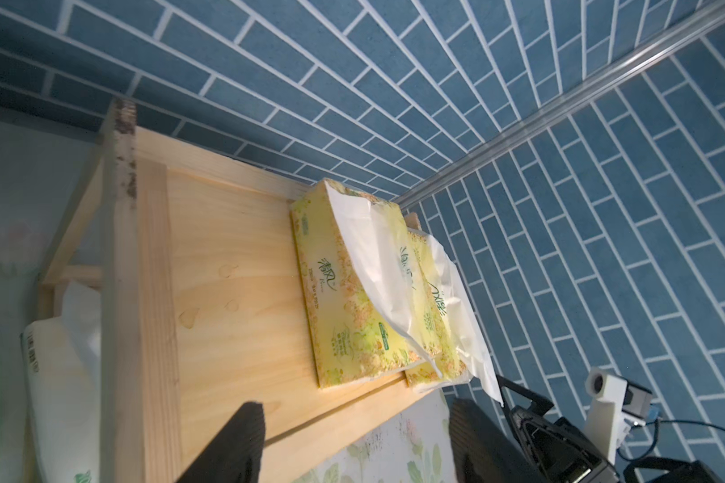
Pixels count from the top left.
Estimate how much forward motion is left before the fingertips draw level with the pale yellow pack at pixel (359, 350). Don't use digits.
six centimetres
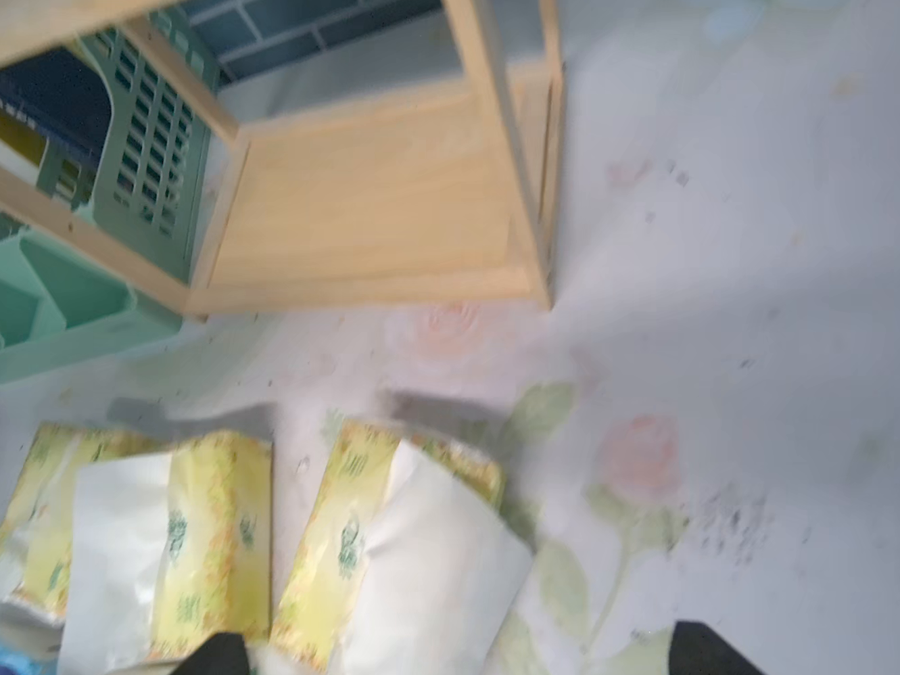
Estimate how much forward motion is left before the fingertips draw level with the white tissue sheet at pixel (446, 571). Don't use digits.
ten centimetres
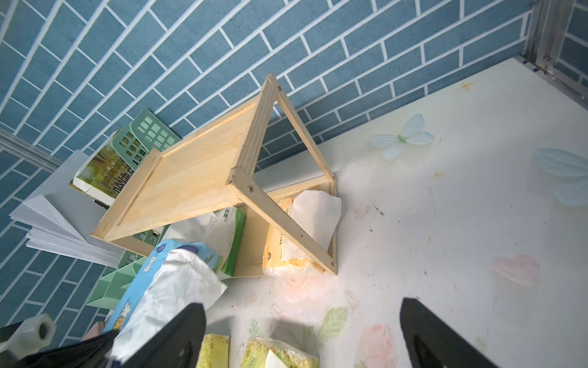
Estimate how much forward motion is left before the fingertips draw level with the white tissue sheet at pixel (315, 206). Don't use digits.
twenty-three centimetres
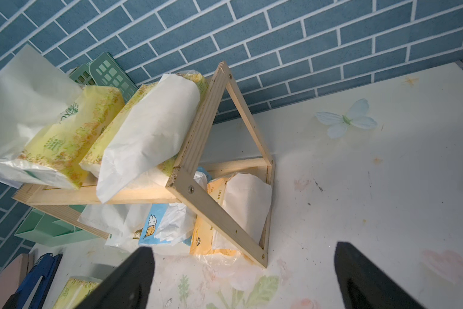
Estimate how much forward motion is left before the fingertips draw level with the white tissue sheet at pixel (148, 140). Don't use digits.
nine centimetres
